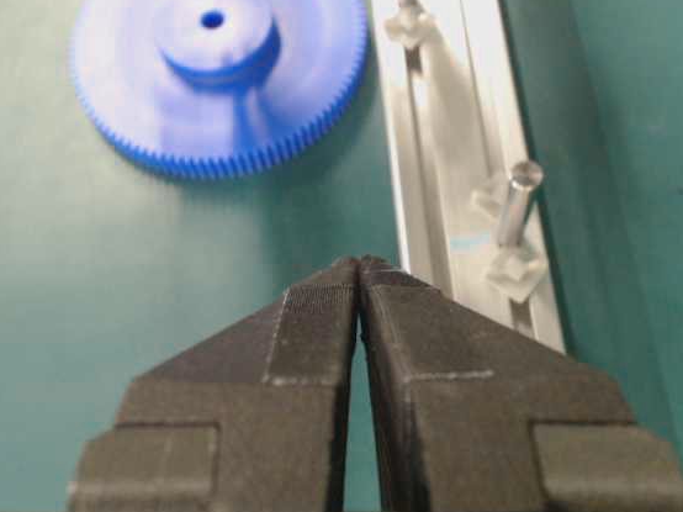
Query: Depth reading at point x=621, y=363 (centimetres)? Round it. Digits only.
Result: 33
Query: how far point x=68, y=390 from point x=169, y=238
Report lengths in centimetres. Round it. Digits only.
Result: 8
Query: What's the camera's distance to point x=68, y=390 (centimetres)? Round it. Digits only.
Result: 35
Query: Does the camera see point x=169, y=238 from a shorter distance than point x=554, y=415? True or false?
Result: false
Query: Let me know the depth of point x=446, y=273. Report lengths in centimetres. Round it. Digits only.
Result: 34
Query: Measure the straight-line distance from point x=587, y=119 to point x=446, y=273. Report lengths in centimetres. Round it. Digits only.
Result: 11
